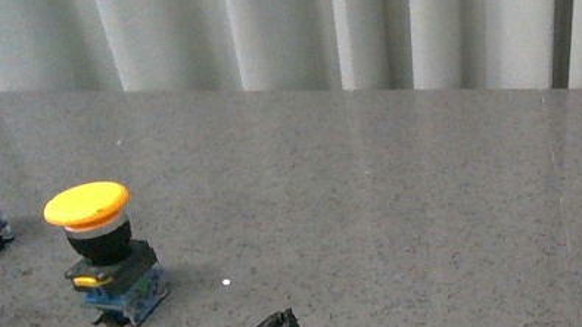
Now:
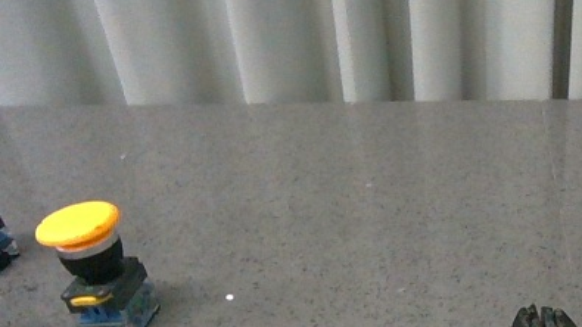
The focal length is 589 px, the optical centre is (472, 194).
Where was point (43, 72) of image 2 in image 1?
[38, 59]
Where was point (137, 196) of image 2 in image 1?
[133, 182]
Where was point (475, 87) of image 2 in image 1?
[474, 76]
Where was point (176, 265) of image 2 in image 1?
[172, 250]
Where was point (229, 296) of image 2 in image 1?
[225, 281]
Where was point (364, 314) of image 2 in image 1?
[362, 299]
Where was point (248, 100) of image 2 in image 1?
[245, 88]
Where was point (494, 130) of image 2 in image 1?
[493, 119]
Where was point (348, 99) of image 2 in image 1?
[347, 87]
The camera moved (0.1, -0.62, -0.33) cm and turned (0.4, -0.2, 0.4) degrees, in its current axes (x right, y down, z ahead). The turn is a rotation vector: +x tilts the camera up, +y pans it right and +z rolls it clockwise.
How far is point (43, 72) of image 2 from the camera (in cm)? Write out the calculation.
Match in image 1: (38, 59)
Lens distortion: small
Corrected for the turn = (38, 59) rotated by (-0.4, 0.2, -0.4) degrees = (41, 67)
Disparity in y = 67 − 72 = -5 px, too small to triangulate
Depth ≈ 69.3 cm
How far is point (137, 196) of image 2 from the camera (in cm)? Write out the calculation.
Match in image 1: (133, 182)
Lens distortion: small
Corrected for the turn = (133, 182) rotated by (-0.4, 0.2, -0.4) degrees = (136, 188)
Disparity in y = 188 − 196 = -8 px, too small to triangulate
Depth ≈ 48.4 cm
